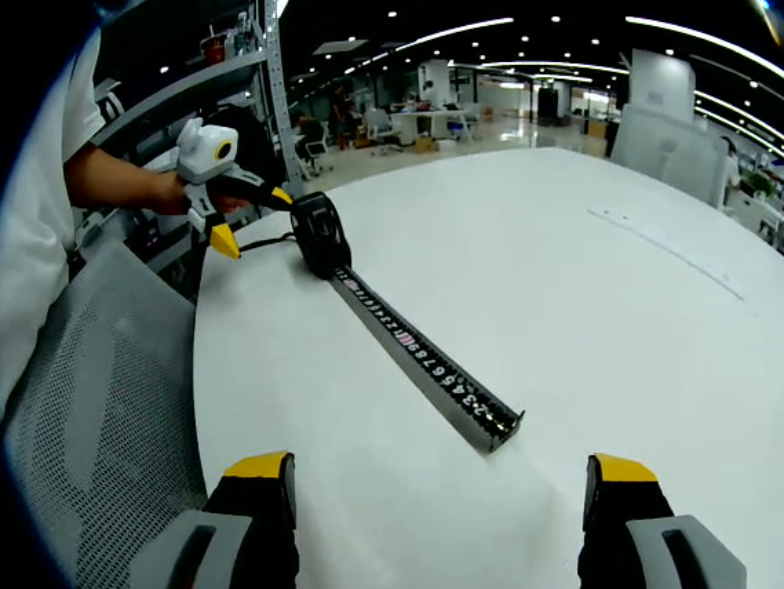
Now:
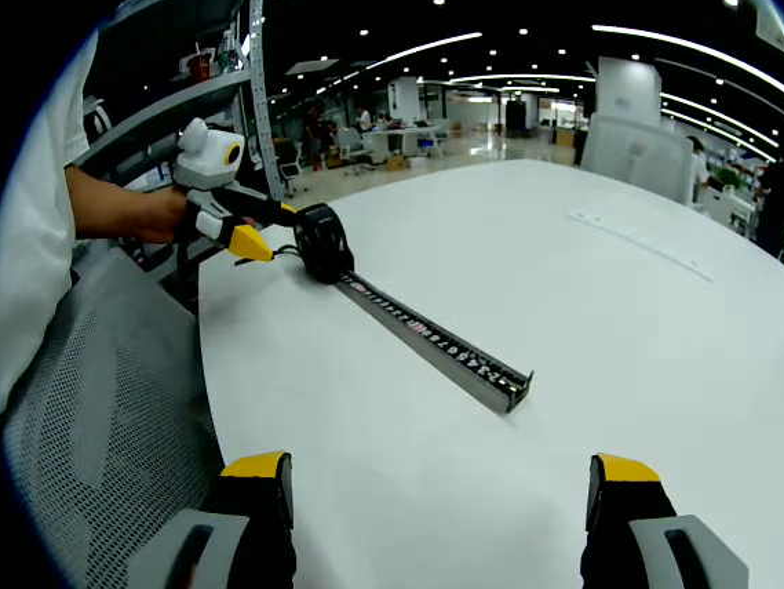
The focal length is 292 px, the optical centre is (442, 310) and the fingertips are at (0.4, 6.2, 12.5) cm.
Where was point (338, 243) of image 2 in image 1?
[333, 235]
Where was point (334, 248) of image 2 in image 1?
[329, 241]
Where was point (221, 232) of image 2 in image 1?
[204, 230]
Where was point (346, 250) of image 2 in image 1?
[343, 242]
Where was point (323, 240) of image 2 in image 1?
[315, 233]
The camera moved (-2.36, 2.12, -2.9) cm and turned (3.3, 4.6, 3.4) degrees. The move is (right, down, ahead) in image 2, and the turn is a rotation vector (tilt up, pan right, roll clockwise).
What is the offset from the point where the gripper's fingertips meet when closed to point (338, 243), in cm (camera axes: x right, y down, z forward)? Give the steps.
Match in image 1: (333, 235)
Lens distortion: small
Without the rotation = (333, 235) rotated by (-3.3, -4.6, -3.4) degrees = (303, 258)
Disparity in x = 303 - 338 = -35 px
Pixels from centre = 303 - 442 = -139 px
Depth = (focal length × move right - pixels from centre × move ahead) / disparity = (292 × (-2.36) - (-139) × (-2.9)) / (-35) = (-689.12 - 403.1) / (-35) = -1092.22 / (-35) = 31.2 cm
Right of the camera ≈ -11.8 cm
Down from the camera ≈ -7.6 cm
From the fingertips = (right, down, depth) - fingertips = (-11.8, -7.6, 31.2) - (0.4, 6.2, 12.5) = (-12.2, -13.8, 18.7) cm
Would closing now pinch that exact spot? no
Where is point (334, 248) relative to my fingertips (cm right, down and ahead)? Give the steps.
Match in image 1: (329, 241)
Lens distortion: small
Without the rotation = (329, 241) rotated by (-3.3, -4.6, -3.4) degrees = (299, 264)
Disparity in x = 299 - 334 = -35 px
Pixels from centre = 299 - 442 = -143 px
Depth = (focal length × move right - pixels from centre × move ahead) / disparity = (292 × (-2.36) - (-143) × (-2.9)) / (-35) = (-689.12 - 414.7) / (-35) = -1103.82 / (-35) = 31.5 cm
Right of the camera ≈ -12.4 cm
Down from the camera ≈ -7.1 cm
From the fingertips = (right, down, depth) - fingertips = (-12.4, -7.1, 31.5) - (0.4, 6.2, 12.5) = (-12.8, -13.3, 19.0) cm
Would closing now pinch that exact spot? no
